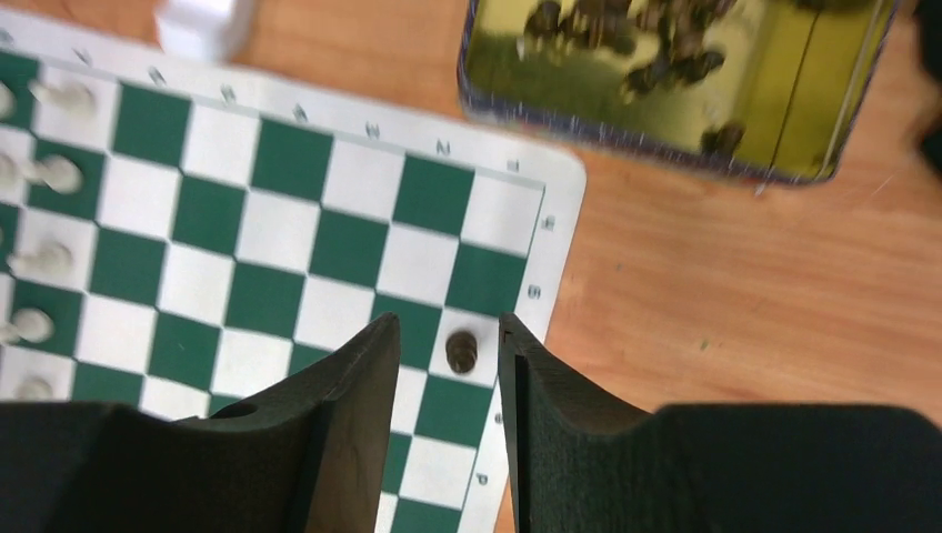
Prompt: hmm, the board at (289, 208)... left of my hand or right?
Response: Left.

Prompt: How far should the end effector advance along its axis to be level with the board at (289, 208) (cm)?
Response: Around 10.0 centimeters.

